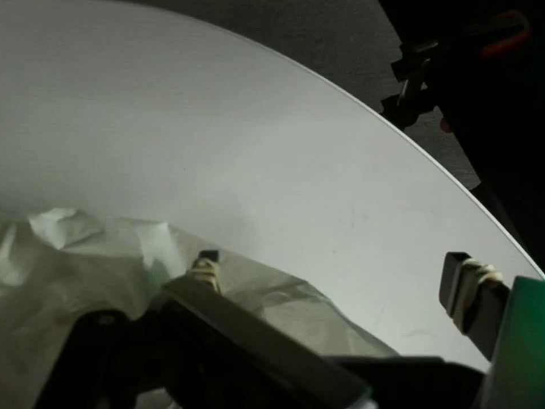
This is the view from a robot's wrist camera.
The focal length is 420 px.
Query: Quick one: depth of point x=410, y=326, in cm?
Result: It's roughly 20.9 centimeters from the lens.
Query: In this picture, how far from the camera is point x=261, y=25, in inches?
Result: 56.5 inches, roughly.
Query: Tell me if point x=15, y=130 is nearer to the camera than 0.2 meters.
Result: no
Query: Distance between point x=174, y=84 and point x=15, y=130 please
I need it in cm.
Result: 12.0 centimeters
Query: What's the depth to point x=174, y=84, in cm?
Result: Approximately 26.6 centimeters.
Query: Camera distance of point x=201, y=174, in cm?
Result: About 24.8 centimeters from the camera.
